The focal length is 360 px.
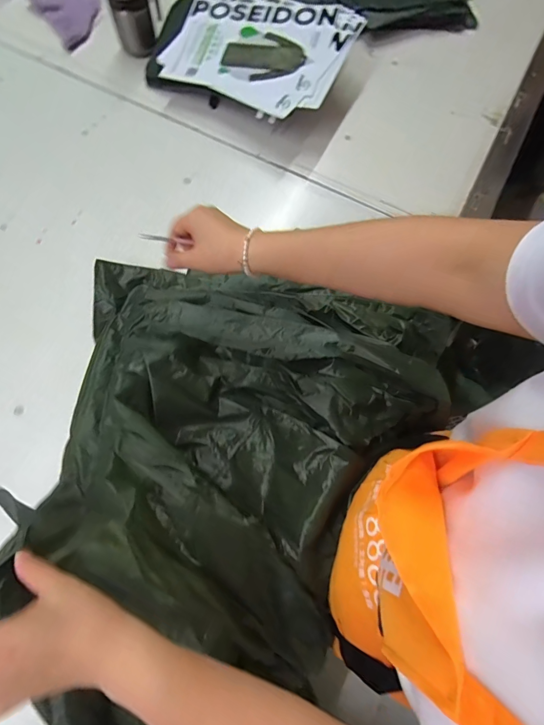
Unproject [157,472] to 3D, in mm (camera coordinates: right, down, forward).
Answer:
(-143, 140, 427)

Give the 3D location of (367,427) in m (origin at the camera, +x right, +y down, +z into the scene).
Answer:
(0.126, 0.093, 0.483)

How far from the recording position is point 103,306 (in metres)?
0.564

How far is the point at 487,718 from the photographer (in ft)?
0.500

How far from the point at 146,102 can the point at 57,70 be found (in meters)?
0.198

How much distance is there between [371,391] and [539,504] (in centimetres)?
29.6

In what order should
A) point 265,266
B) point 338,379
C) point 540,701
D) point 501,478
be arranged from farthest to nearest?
point 338,379
point 265,266
point 501,478
point 540,701

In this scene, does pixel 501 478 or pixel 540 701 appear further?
pixel 501 478

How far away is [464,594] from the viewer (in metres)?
0.205

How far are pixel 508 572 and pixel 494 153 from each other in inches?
31.52

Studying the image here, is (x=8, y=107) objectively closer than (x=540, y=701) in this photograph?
No

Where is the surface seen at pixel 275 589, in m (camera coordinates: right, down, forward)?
(0.003, 0.280, 0.413)

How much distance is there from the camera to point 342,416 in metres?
0.473

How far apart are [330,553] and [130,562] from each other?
0.267m

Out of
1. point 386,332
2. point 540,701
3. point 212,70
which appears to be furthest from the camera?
point 212,70

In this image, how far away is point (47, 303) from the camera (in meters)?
0.618

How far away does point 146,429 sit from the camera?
45.4cm

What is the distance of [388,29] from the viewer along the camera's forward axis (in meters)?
0.835

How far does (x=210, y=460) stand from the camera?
48.9 cm

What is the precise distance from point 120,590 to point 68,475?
6.36 inches

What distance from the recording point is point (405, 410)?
0.489 m

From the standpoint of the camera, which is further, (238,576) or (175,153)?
(175,153)

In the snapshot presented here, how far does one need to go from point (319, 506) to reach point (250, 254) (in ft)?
0.996
